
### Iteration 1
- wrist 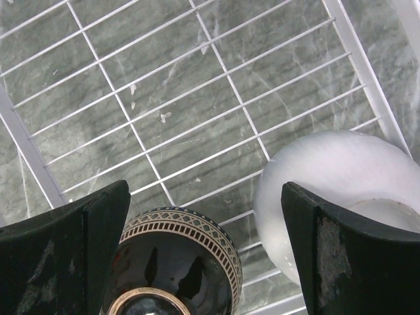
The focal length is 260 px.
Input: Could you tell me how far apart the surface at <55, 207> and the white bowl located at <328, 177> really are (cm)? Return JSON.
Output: {"result_cm": 26.1}
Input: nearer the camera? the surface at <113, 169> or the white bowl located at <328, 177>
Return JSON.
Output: {"result": "white bowl located at <328, 177>"}

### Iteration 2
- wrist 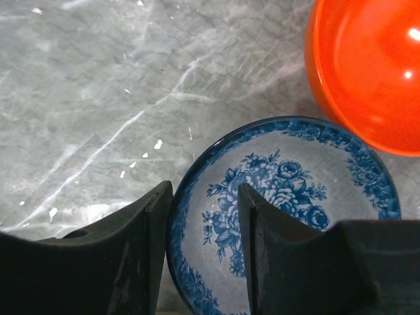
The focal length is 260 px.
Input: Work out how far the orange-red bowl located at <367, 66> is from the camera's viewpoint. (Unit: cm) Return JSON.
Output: {"result_cm": 15.5}

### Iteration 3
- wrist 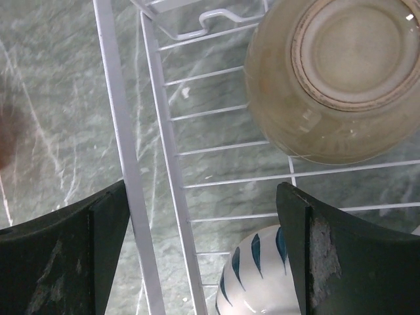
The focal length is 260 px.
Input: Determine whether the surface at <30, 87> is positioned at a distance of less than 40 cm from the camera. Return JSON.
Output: {"result": true}
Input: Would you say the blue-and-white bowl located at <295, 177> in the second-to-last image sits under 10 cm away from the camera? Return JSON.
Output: {"result": false}
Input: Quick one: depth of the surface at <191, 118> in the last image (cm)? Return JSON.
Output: {"result_cm": 24.1}
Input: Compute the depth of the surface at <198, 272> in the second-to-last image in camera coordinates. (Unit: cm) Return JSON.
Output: {"result_cm": 13.8}
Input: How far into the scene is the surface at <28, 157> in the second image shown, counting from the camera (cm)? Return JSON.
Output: {"result_cm": 16.4}
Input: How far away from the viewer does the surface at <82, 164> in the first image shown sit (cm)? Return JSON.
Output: {"result_cm": 25.8}
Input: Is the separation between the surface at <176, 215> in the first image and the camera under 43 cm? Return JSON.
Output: {"result": true}
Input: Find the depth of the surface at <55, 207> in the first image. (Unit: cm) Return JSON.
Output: {"result_cm": 26.5}
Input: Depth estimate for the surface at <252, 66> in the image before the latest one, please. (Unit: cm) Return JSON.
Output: {"result_cm": 17.1}
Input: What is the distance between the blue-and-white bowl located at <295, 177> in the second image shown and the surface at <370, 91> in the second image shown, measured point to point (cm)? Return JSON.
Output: {"result_cm": 6.9}
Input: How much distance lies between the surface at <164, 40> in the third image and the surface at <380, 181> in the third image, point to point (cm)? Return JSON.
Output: {"result_cm": 22.5}
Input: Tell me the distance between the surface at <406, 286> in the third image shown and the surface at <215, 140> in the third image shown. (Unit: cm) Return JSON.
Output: {"result_cm": 18.9}
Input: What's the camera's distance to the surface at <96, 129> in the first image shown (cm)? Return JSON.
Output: {"result_cm": 25.3}
